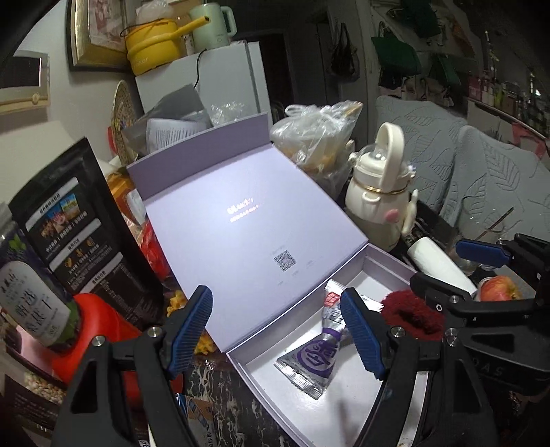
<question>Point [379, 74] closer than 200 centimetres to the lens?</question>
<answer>Yes</answer>
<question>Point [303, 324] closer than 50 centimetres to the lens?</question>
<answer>Yes</answer>
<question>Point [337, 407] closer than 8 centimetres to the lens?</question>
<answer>No</answer>
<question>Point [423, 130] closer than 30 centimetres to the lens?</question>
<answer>No</answer>
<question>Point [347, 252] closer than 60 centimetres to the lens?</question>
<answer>Yes</answer>
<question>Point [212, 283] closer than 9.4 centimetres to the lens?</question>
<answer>No</answer>
